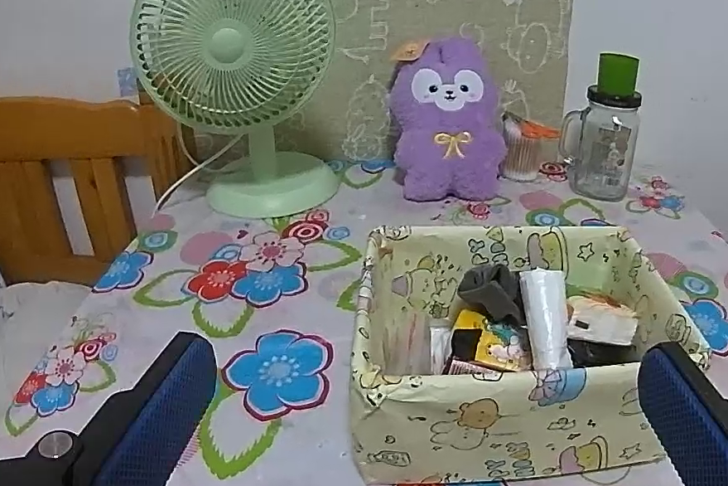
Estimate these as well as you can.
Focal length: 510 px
Input: Quick check: width of the purple plush toy at (444, 96)?
Output: 4.8 inches
Input: Identify whichever of the purple plush toy at (444, 96) and the green desk fan at (233, 32) lies farther from the camera.
Output: the purple plush toy
